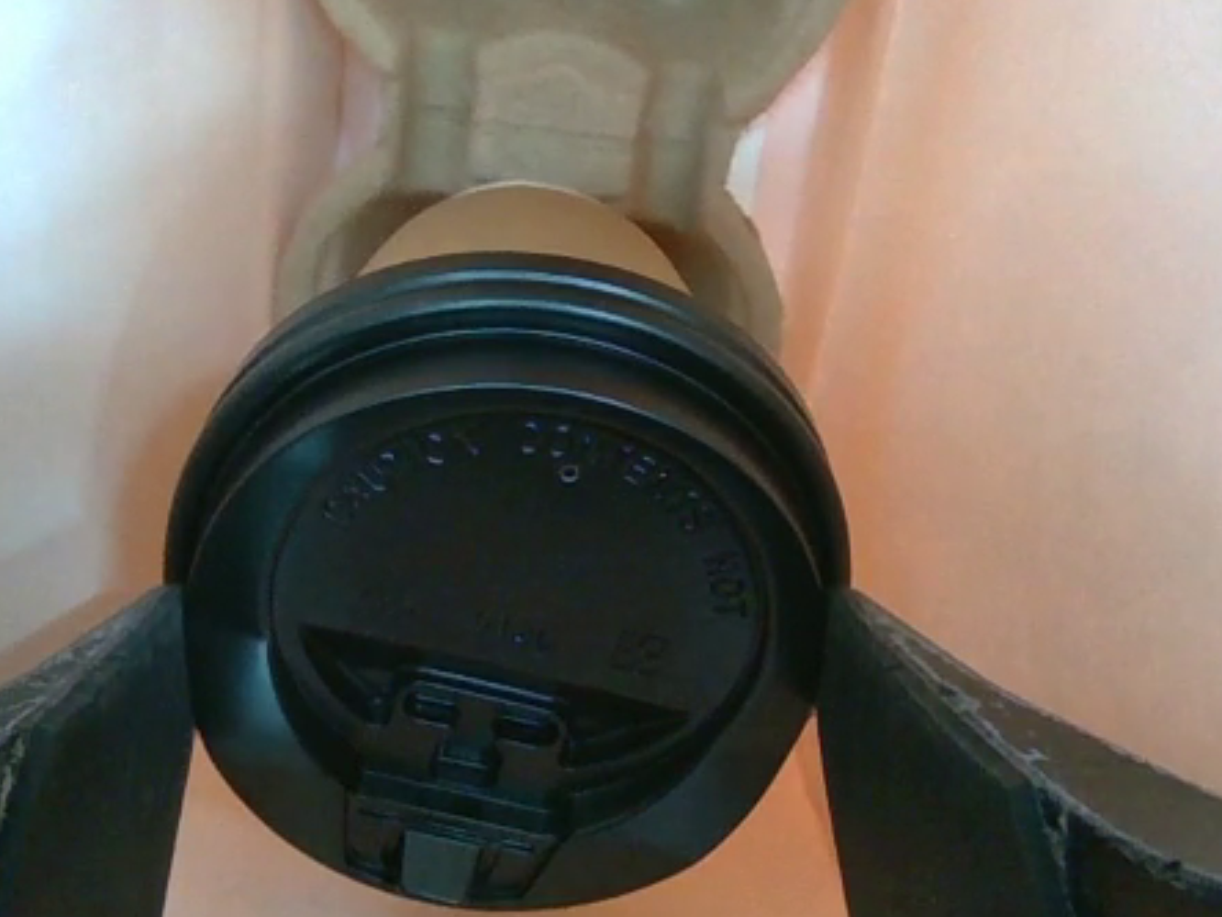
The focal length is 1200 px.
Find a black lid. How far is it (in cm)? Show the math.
Pixel: (513, 549)
Opposite edges: (174, 581), (840, 581)
Span in the image = 840 - 174 = 666 px
Physical span ≈ 7.8 cm
Distance = focal length * physical span / span in the image = 1200 * 7.8 / 666 = 14.1 cm
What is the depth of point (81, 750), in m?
0.100
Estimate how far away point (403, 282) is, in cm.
13.4
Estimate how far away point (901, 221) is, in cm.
23.5
